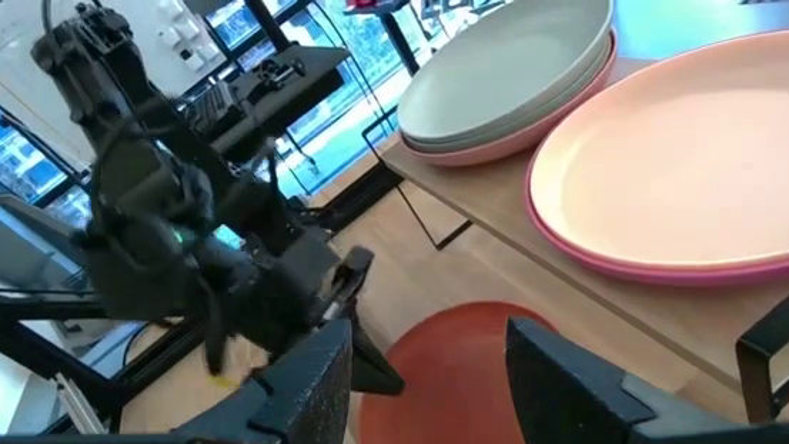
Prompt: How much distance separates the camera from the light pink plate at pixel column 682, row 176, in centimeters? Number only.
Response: 25.3

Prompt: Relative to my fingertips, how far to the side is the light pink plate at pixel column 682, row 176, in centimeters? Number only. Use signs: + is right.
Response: 15.3

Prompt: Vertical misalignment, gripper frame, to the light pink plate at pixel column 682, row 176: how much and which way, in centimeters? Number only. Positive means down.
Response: -0.8

